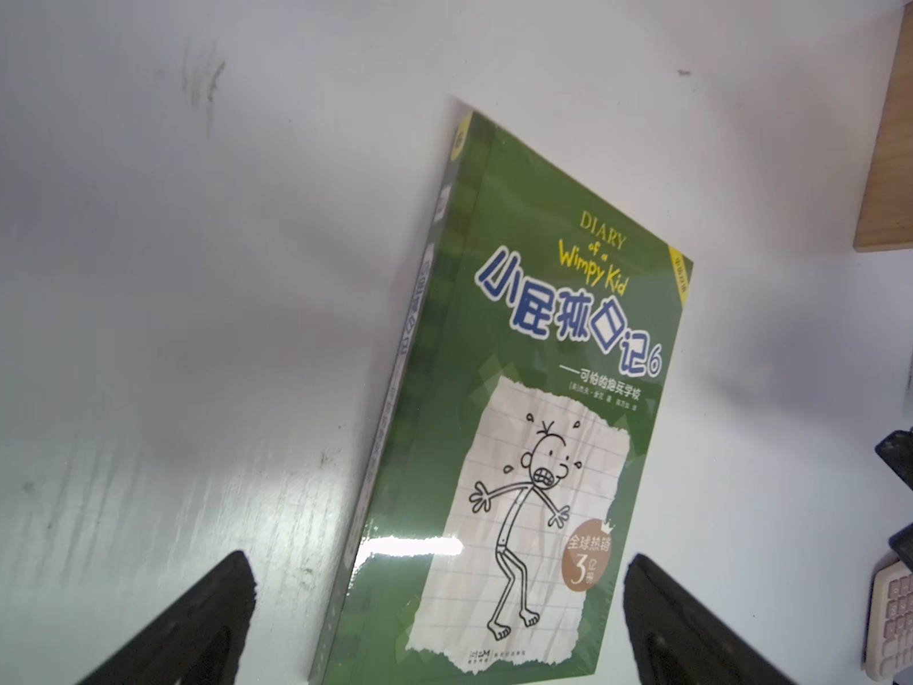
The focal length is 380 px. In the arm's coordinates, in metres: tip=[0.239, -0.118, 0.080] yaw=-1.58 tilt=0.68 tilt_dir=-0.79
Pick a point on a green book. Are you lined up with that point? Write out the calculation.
Green book: pixel (483, 555)
Spot straight below the gripper: (368, 498)
Gap right in the picture ≈ 0.051 m
Gap up in the picture ≈ -0.033 m
Picture right, in the arm's axes = (cos(yaw), sin(yaw)) = (cos(-1.58), sin(-1.58)) = (-0.009, -1.000)
Picture up, in the arm's axes = (-sin(yaw), cos(yaw)) = (1.000, -0.009)
Move = gap right · picture right + gap up · picture up = 0.051 · (-0.009, -1.000) + (-0.033) · (1.000, -0.009) = (-0.033, -0.051) m
New position = tip + move = (0.239, -0.118) + (-0.033, -0.051) = (0.206, -0.169) m
Length of the move = √((-0.033)² + (-0.051)²) = 0.061 m
Lined up (within 0.02 m)? 0.061 ≥ 0.02, so no
